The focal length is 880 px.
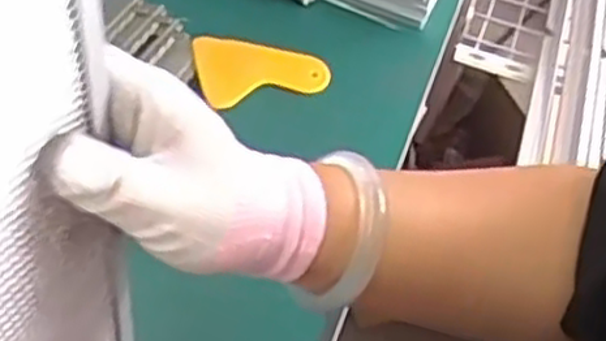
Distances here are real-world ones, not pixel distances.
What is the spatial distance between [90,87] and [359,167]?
0.148m

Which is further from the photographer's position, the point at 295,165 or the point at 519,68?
the point at 519,68

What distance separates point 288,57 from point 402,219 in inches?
11.92

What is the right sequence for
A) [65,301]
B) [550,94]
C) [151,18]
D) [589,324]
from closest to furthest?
[65,301]
[589,324]
[151,18]
[550,94]

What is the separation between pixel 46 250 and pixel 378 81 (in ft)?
1.333

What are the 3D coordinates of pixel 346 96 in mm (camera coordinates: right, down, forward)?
(33, -57, 684)

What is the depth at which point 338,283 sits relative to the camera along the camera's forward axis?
400 millimetres

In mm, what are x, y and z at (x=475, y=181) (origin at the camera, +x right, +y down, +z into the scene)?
(86, 5, 442)

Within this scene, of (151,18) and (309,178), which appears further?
(151,18)

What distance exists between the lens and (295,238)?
37.3cm

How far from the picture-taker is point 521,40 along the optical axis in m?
1.022

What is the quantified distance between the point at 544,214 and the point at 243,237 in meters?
0.158

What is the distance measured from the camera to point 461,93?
1314mm

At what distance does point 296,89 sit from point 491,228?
0.302 metres

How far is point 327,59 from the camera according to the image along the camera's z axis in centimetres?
69.5

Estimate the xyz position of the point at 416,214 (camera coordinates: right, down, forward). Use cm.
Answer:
(5.3, 2.0, 41.5)

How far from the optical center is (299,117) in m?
0.679

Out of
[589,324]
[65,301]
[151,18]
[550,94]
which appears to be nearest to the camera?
[65,301]

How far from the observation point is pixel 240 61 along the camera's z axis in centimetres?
69.2

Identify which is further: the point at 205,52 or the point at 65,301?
the point at 205,52

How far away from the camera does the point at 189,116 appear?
0.343 meters

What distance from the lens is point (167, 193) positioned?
0.324 meters

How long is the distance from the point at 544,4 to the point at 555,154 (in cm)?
18.2
